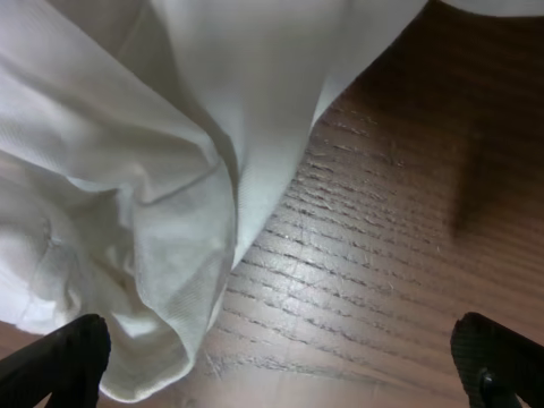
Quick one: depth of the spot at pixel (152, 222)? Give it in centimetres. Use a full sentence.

In camera coordinates, the spot at pixel (152, 222) has a depth of 8.9 centimetres.

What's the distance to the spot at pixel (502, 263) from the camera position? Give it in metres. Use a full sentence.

The z-distance from the camera to the spot at pixel (502, 263) is 0.115 metres.

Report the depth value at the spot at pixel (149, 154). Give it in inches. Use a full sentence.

The spot at pixel (149, 154) sits 3.3 inches from the camera.

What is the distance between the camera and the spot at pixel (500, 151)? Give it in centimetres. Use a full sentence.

The camera is separated from the spot at pixel (500, 151) by 10.0 centimetres.

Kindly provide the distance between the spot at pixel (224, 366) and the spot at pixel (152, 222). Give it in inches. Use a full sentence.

Measured point to point, the spot at pixel (224, 366) and the spot at pixel (152, 222) are 3.5 inches apart.

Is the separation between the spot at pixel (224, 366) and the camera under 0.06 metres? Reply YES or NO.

NO

